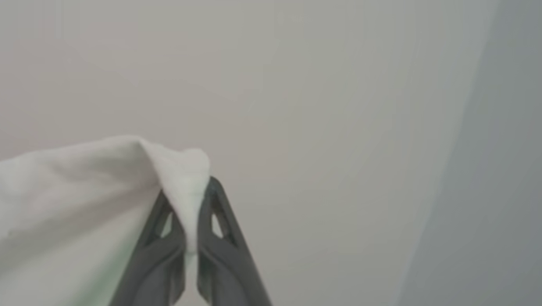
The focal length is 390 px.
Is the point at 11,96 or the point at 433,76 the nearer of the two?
the point at 11,96

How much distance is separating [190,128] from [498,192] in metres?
0.291

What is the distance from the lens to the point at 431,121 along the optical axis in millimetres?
383

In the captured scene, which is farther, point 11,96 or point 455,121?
point 455,121

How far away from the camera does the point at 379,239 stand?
0.409m

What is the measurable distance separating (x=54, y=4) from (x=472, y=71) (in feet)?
1.231

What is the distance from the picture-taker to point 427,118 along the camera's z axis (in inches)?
15.04

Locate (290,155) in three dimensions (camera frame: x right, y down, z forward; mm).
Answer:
(17, 2, 366)

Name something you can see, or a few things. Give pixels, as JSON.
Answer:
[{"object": "garment", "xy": [16, 230]}]

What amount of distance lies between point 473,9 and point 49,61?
0.376 metres

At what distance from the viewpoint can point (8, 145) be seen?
314 mm

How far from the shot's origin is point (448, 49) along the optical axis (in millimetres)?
373

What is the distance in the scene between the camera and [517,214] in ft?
1.347

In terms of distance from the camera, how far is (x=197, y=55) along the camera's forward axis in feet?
1.085

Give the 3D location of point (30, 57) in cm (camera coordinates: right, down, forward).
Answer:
(-20.8, -8.2, 30.1)

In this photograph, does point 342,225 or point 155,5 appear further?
point 342,225

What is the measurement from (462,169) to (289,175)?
159 millimetres

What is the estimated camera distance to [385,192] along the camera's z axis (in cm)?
39.2
